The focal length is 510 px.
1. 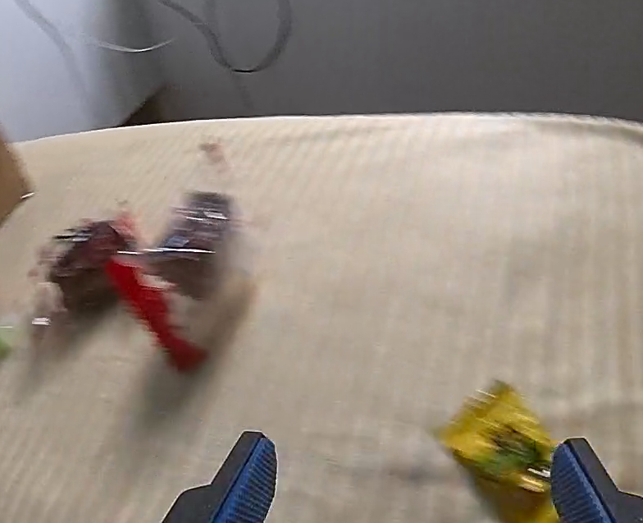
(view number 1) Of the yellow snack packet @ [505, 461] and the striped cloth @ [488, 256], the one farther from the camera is the striped cloth.
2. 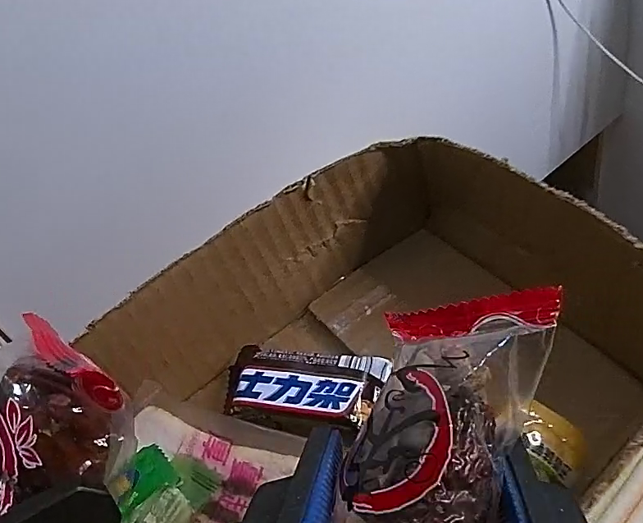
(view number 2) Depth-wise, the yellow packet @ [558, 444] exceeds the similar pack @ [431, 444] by 64 mm.
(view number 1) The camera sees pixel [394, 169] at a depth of 252 mm.
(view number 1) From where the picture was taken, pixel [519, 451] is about 132 mm away.
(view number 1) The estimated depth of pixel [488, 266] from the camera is 196 mm.
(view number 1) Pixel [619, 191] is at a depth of 209 mm.
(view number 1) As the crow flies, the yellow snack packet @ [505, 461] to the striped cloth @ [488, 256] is 92 mm.
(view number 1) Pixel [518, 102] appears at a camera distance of 570 mm.
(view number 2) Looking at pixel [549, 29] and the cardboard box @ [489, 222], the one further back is pixel [549, 29].
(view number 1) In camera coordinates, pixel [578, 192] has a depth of 214 mm.
